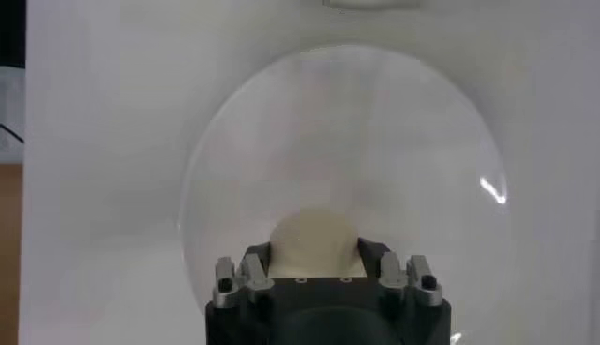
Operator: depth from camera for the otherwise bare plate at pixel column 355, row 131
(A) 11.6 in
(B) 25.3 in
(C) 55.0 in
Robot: (A) 11.6 in
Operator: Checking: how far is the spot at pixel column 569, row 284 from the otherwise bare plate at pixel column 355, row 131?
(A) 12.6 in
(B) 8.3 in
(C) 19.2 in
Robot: (A) 12.6 in
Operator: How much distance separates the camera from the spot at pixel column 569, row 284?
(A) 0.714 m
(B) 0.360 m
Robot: (B) 0.360 m
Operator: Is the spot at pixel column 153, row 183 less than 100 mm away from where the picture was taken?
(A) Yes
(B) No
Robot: (B) No
